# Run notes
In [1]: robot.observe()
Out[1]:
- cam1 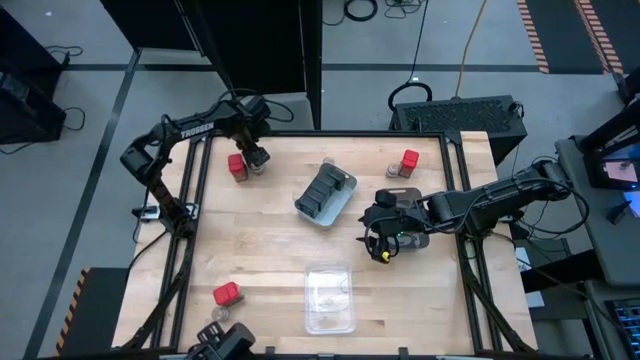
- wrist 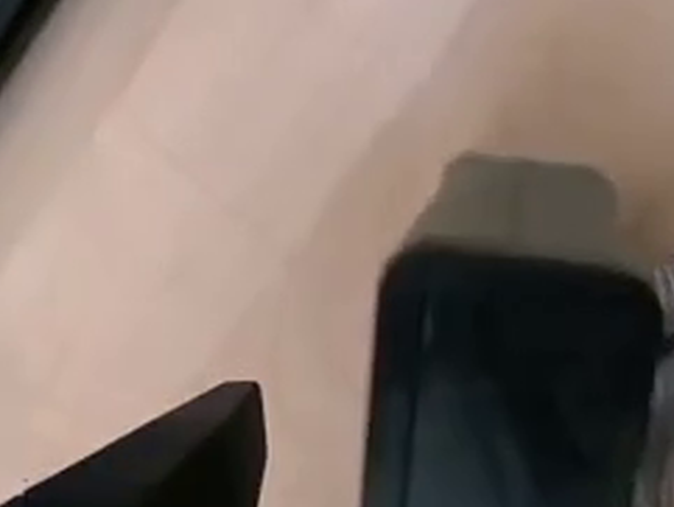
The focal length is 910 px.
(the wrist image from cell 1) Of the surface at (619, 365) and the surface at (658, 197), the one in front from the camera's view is the surface at (619, 365).
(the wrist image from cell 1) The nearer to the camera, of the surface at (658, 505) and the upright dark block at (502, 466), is the upright dark block at (502, 466).
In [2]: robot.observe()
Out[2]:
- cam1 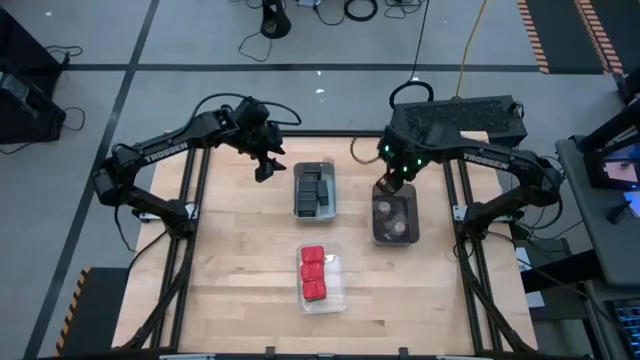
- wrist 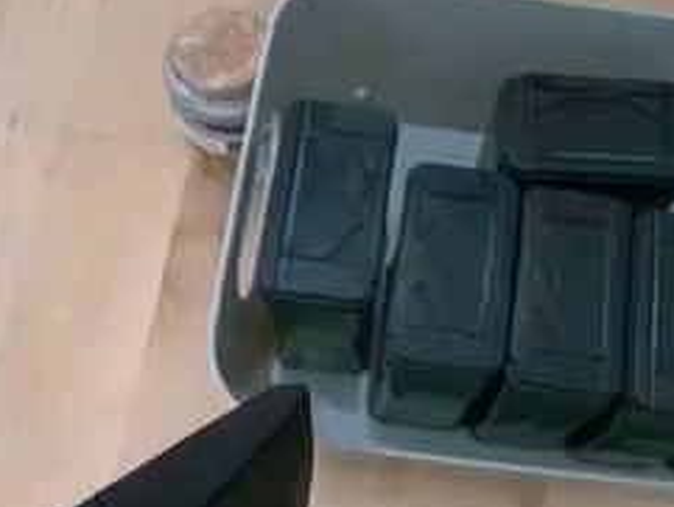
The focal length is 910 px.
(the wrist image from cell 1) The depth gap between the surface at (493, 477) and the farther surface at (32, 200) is 97 millimeters.
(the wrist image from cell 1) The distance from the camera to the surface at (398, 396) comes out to 96 millimeters.
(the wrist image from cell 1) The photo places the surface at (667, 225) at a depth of 165 millimeters.
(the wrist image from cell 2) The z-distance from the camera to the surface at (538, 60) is 292 millimeters.
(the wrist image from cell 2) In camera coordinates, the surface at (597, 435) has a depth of 247 millimeters.
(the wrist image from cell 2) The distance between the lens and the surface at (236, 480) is 79 millimeters.
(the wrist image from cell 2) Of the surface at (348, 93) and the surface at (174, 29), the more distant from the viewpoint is the surface at (174, 29).
